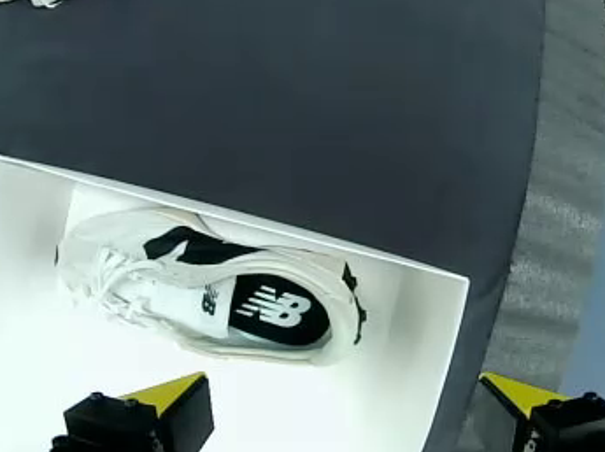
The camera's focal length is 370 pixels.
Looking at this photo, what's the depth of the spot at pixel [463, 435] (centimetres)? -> The spot at pixel [463, 435] sits about 34.5 cm away.
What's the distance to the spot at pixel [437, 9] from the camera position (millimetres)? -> I'd say 355 mm.
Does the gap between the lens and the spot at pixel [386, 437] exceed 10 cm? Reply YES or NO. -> YES.
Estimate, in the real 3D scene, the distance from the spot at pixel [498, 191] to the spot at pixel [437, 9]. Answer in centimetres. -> About 22.3 cm.
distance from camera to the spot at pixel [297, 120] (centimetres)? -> The depth is 35.5 cm.
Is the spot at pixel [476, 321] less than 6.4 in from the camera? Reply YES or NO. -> NO.
